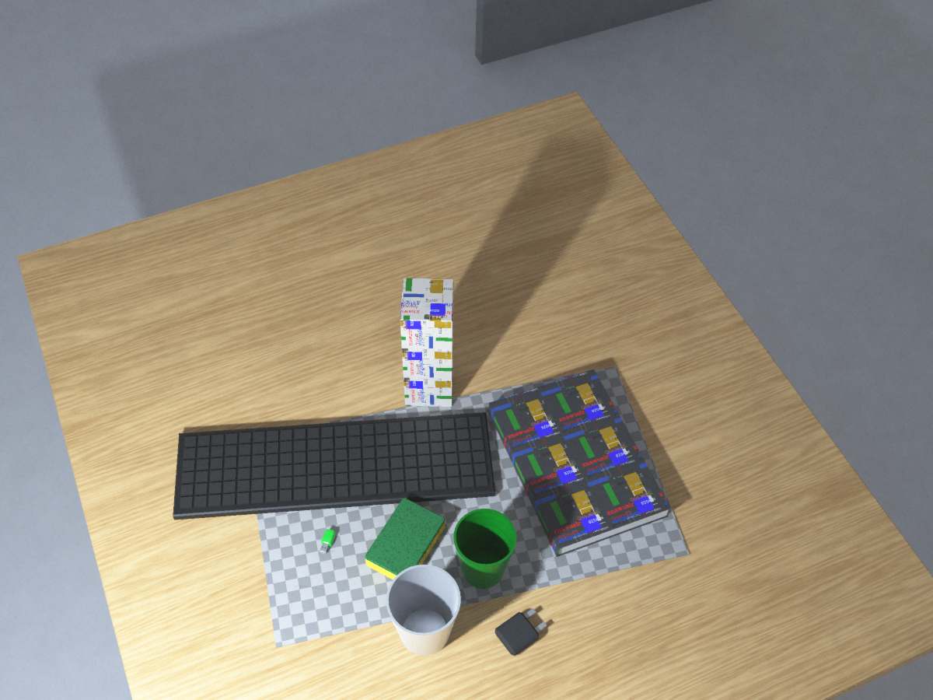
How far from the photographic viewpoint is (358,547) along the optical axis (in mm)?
1428

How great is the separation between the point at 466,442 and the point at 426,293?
229 mm

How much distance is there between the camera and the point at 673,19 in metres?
3.133

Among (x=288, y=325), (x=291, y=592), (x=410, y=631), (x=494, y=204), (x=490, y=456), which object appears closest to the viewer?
(x=410, y=631)

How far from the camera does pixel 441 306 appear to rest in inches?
55.22

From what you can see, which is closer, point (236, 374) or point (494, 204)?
point (236, 374)

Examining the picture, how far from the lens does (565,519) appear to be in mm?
1428

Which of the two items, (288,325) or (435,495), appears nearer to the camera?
(435,495)

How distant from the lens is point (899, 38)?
309.8 cm

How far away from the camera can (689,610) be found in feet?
4.546

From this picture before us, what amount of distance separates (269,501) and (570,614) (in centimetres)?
42.7

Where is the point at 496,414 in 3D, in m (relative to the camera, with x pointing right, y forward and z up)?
(0.042, 1.522, -0.092)

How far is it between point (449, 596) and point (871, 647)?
1.775ft

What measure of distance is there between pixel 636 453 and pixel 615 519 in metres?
0.108

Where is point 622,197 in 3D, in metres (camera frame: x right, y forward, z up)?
(0.262, 1.807, 0.257)

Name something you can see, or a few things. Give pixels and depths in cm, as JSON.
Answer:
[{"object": "box", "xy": [428, 341], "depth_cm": 142.6}, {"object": "cup", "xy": [424, 607], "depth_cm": 137.2}]

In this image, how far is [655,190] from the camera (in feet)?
8.963

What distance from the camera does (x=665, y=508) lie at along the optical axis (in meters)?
1.440
